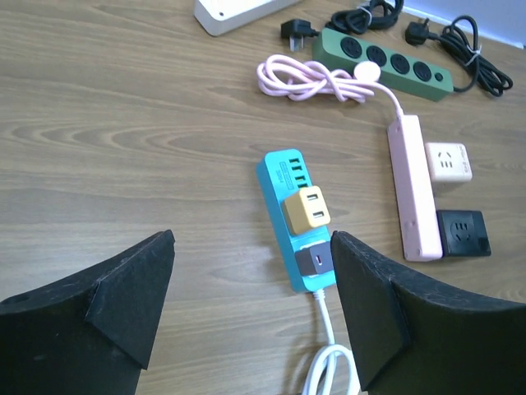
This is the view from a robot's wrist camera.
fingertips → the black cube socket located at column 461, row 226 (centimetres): 34.7
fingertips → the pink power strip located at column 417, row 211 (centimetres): 31.8
